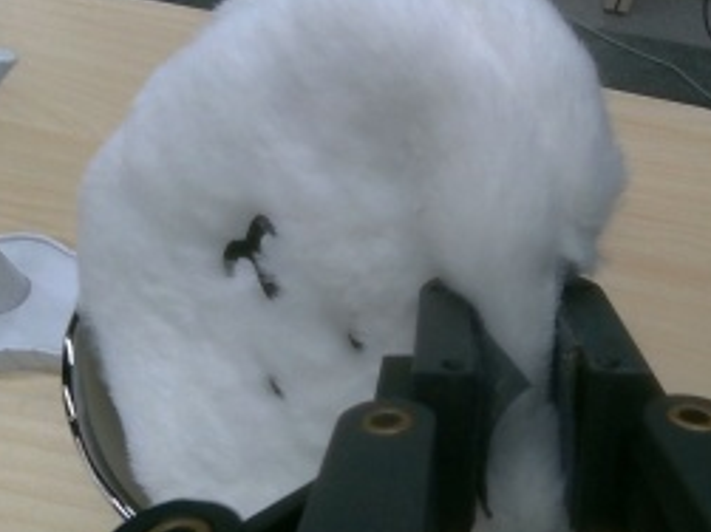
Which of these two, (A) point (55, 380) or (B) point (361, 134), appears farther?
(A) point (55, 380)

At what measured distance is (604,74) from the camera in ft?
4.156

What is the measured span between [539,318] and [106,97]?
330 mm

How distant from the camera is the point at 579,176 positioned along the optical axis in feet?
0.295

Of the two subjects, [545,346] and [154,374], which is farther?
[154,374]

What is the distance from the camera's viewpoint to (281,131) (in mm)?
104

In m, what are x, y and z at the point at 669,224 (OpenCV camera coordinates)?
(0.161, -0.021, 0.295)

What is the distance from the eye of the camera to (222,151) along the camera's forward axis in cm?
11.6

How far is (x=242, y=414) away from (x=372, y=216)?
61 mm

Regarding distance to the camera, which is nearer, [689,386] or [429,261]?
[429,261]

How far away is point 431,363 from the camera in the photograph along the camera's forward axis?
0.077 m

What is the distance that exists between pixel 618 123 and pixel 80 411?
0.981 feet

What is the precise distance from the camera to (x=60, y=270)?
0.277 metres

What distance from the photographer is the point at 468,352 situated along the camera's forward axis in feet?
0.259

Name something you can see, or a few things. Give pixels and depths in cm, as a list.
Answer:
- hat (363, 196): 9.9 cm

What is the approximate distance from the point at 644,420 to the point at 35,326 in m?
0.251

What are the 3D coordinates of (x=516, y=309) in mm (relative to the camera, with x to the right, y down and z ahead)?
(24, 6, 88)

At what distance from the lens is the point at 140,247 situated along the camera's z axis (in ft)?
0.473
